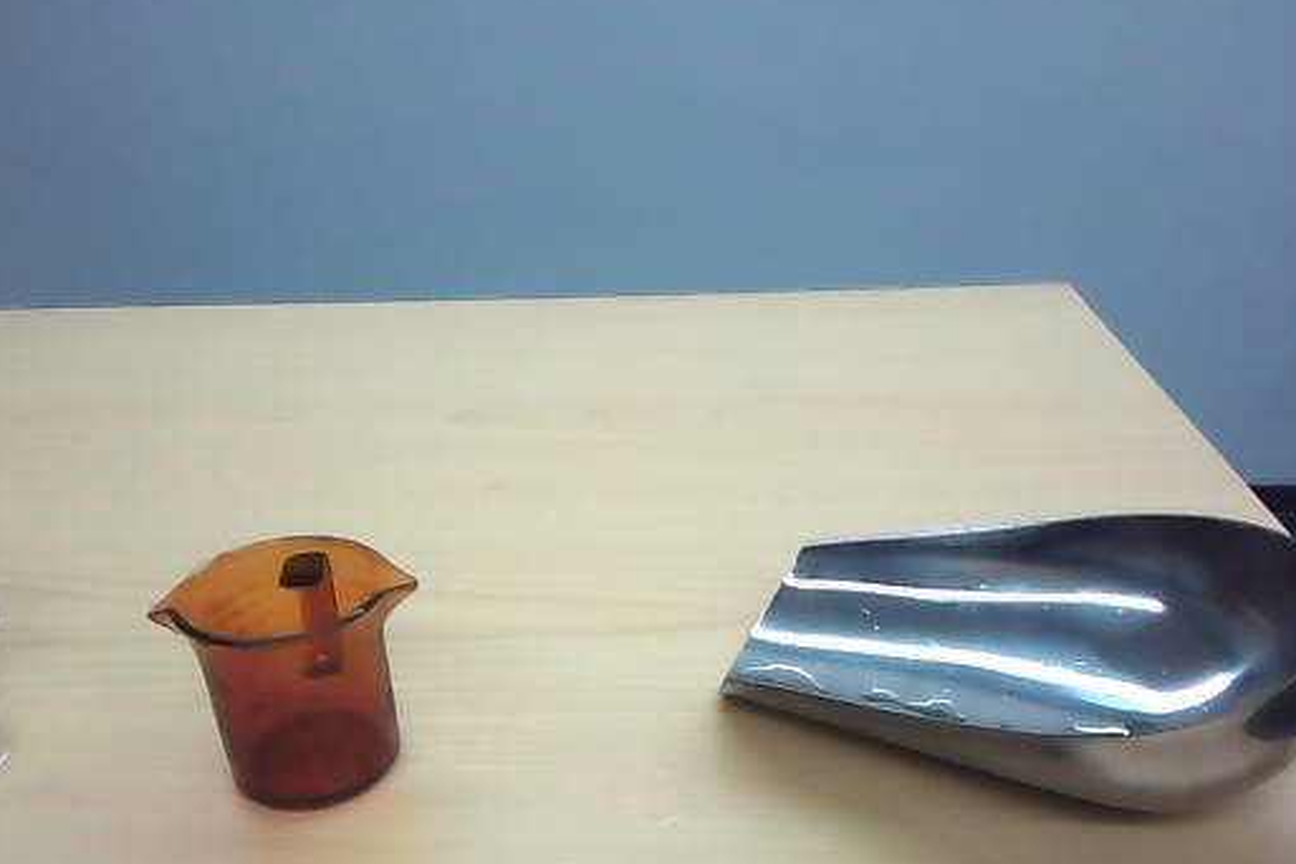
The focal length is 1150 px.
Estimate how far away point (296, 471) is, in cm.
52.8
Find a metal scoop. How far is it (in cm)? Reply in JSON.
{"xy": [1052, 653], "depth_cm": 34.7}
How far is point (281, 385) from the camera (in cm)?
62.6
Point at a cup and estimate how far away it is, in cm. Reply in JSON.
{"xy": [296, 670], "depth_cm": 30.5}
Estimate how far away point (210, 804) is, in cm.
33.6
